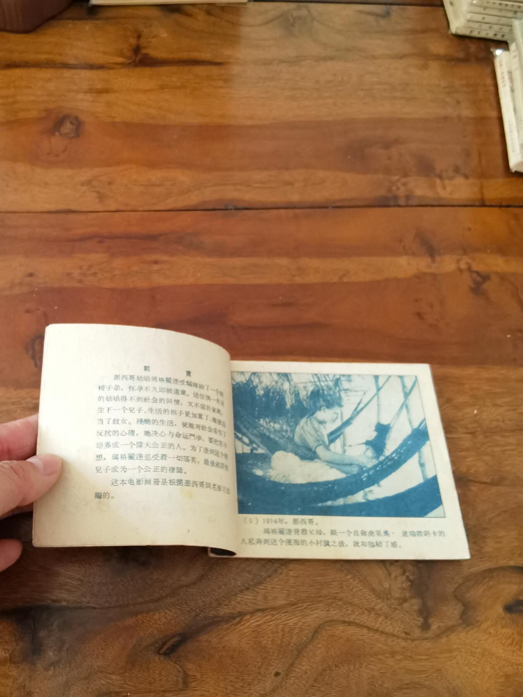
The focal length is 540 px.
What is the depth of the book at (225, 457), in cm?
26.5
